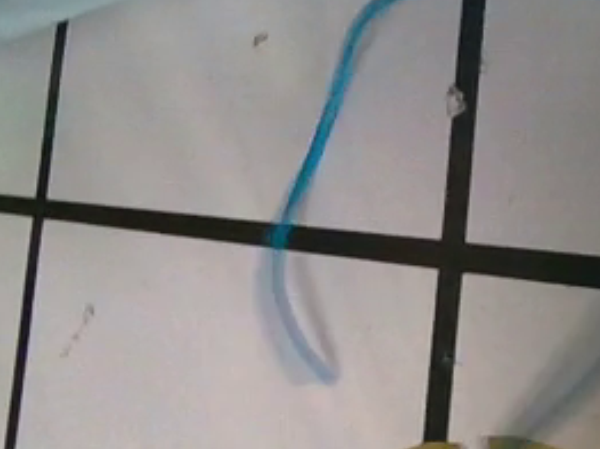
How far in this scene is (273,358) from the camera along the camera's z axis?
142 mm

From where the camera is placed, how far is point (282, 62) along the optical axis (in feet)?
0.475

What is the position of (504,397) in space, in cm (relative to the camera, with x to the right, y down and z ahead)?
(2.6, 2.2, 11.3)

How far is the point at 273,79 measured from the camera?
14.6cm

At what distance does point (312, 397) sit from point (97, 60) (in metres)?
0.082

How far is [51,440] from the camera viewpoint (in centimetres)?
18.1

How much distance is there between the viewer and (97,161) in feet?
0.581

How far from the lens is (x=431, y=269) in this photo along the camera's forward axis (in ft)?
0.401

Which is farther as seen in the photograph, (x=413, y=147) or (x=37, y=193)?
(x=37, y=193)

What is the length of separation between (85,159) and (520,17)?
9.6 centimetres

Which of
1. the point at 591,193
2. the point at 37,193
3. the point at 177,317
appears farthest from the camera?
the point at 37,193

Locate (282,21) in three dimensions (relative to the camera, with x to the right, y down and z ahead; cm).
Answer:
(-0.3, -3.2, 14.5)

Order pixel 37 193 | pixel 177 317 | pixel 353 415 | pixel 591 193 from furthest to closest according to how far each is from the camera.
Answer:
pixel 37 193 → pixel 177 317 → pixel 353 415 → pixel 591 193

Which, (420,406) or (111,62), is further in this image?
(111,62)

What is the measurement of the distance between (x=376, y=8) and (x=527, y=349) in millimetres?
54

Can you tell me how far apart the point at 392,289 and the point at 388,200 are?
0.49 inches

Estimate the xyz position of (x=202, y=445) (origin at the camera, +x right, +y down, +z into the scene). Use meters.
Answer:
(-0.015, 0.035, 0.152)

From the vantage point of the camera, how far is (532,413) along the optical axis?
11.0 centimetres

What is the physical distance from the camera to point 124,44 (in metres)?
0.174

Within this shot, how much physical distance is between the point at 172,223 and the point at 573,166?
0.250ft

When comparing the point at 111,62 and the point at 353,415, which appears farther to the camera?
the point at 111,62

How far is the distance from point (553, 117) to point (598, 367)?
0.031 meters

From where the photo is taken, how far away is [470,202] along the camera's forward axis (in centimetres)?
11.9
